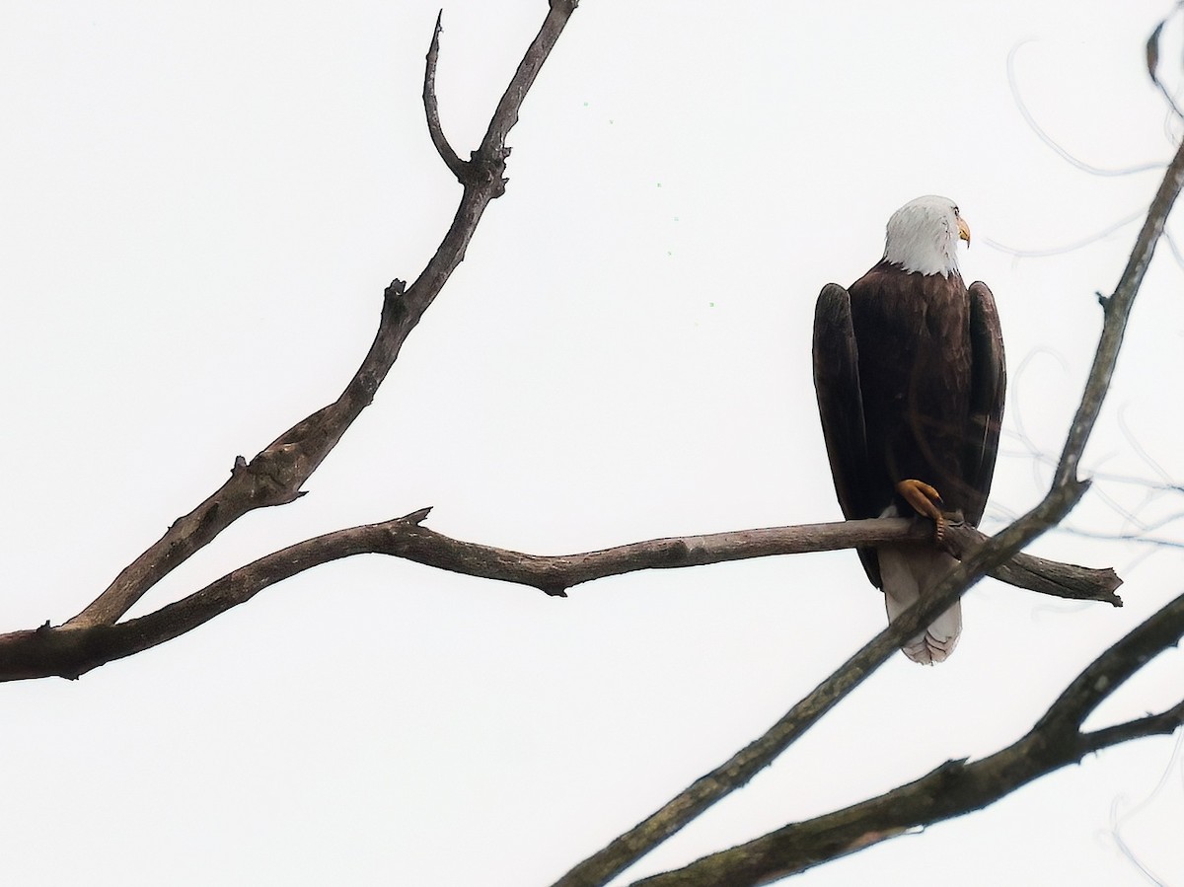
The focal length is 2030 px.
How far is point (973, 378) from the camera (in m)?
3.454
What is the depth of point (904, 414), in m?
3.452
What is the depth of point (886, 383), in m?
3.468
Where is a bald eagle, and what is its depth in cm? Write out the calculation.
Pixel: (913, 400)
Endpoints: (913, 200), (913, 658)
Size in the image = 658 - 200 = 458 px
Actual size ≈ 78.0 cm
Depth = focal length · actual size / size in the image = 2030 · 78.0 / 458 = 345.7 cm
